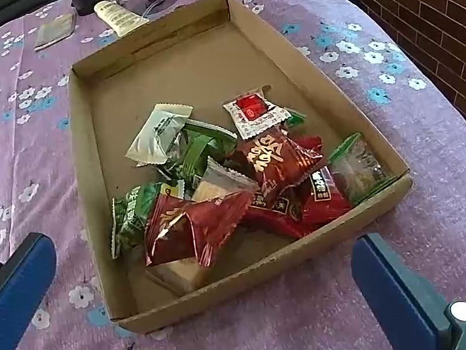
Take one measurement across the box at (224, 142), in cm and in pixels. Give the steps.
Actual size ≈ 21.8 cm
Opposite edges: (83, 210), (338, 88)
Apparent size = √((338 − 83)² + (210 − 88)²) = 283 px
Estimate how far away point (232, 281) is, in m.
0.184
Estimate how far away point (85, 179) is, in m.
0.277
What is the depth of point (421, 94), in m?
0.285
